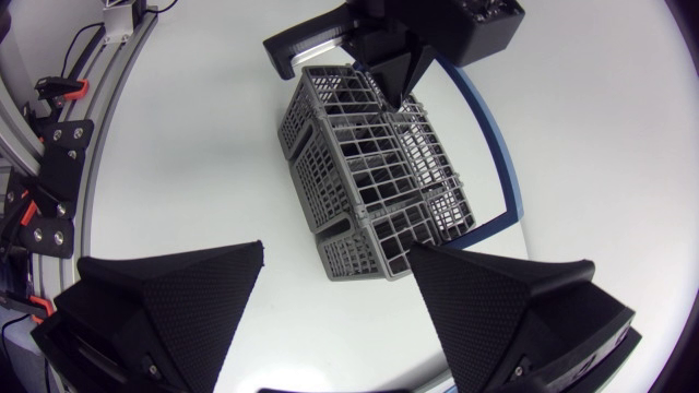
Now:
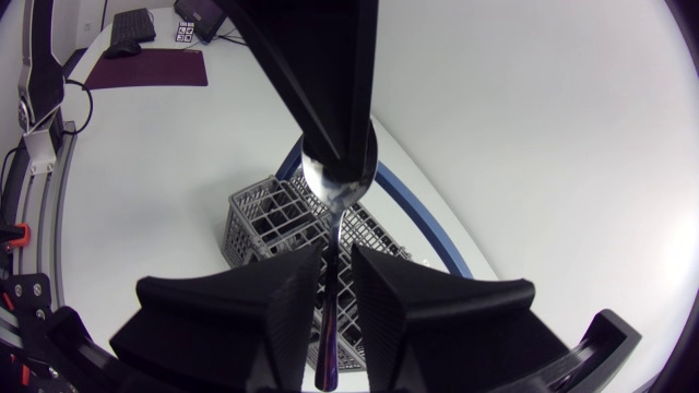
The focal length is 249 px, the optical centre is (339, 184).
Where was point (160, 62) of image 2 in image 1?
out of view
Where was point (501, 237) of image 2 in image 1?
[547, 228]
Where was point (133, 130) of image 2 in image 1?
[217, 21]
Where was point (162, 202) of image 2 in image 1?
[232, 80]
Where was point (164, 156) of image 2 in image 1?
[244, 45]
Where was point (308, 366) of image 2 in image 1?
[324, 270]
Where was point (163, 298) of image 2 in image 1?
on the gripper
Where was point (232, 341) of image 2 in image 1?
on the gripper
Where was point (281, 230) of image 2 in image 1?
[344, 112]
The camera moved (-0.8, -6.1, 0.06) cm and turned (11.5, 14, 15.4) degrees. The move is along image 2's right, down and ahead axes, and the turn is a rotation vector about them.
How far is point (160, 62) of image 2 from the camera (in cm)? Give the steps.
Match in image 1: out of view, so can't triangulate
Depth ≈ 49.1 cm
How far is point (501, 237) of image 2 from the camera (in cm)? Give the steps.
Match in image 1: (547, 228)
Lens distortion: too large to triangulate
Depth ≈ 59.1 cm
